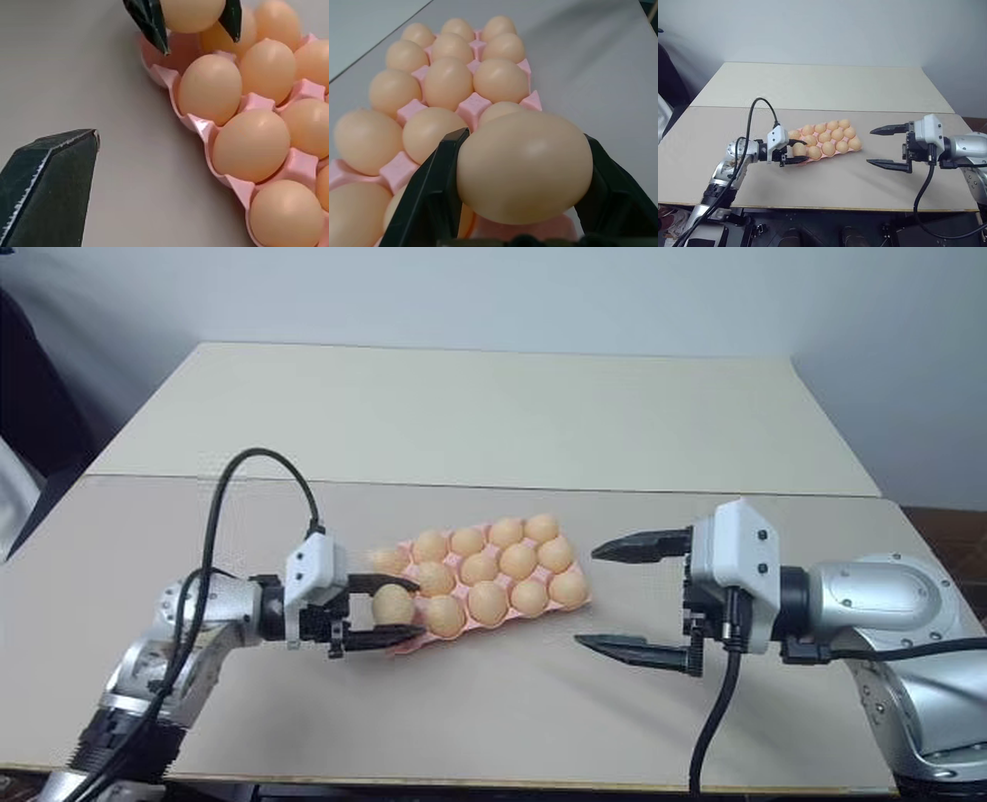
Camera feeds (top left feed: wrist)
* **the spot at column 298, row 53 distance to camera:** 30.9cm
* **extra camera distance the spot at column 244, row 153 compared to the spot at column 59, row 218:** 16.2cm
* **the spot at column 217, row 64 z distance from camera:** 27.1cm
* **the spot at column 280, row 158 distance to camera:** 24.5cm
* **the spot at column 204, row 63 z distance from camera:** 27.2cm
